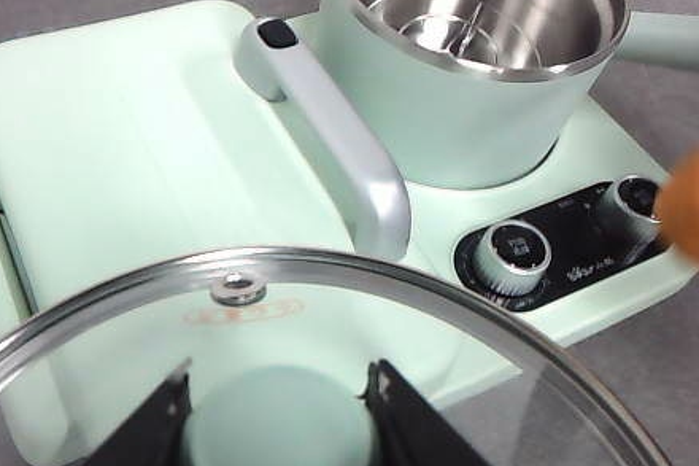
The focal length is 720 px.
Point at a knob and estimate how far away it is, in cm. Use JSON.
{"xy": [513, 248], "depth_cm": 35.3}
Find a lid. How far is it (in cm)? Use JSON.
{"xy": [221, 315], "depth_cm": 18.4}
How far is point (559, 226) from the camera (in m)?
0.384
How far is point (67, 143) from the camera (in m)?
0.349
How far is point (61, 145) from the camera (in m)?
0.348
